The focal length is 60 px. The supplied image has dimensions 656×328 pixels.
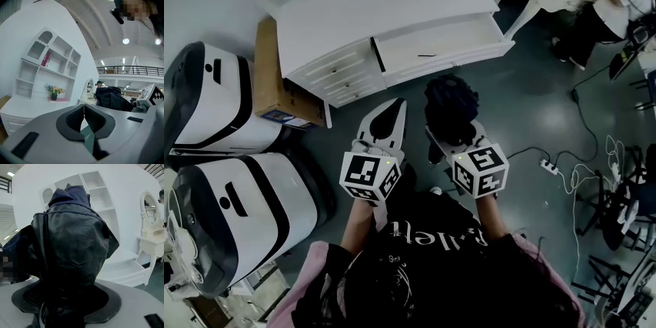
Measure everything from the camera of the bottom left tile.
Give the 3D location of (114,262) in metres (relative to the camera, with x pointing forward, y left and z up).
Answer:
(0.701, -0.373, -0.184)

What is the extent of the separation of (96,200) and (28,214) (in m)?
1.450

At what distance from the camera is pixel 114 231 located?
38.00 inches

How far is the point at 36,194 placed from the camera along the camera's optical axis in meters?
0.889

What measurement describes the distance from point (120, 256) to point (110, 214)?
2.084ft

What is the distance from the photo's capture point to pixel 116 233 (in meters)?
0.920

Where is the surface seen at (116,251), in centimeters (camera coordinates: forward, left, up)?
(77.8, -44.0, -6.9)

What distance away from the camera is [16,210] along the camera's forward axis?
96.1 cm

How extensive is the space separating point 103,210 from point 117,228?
31.3cm

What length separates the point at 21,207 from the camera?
0.953 metres

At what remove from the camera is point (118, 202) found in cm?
73.3

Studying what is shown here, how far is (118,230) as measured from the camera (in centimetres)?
85.5

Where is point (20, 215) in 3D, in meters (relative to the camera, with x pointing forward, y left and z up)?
(1.008, 1.502, 0.787)

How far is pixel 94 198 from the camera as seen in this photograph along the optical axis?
92.9 centimetres

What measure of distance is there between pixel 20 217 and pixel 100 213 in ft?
6.015

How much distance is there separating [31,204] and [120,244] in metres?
1.860

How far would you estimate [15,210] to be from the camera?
95.8cm

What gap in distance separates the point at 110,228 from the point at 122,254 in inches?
19.56
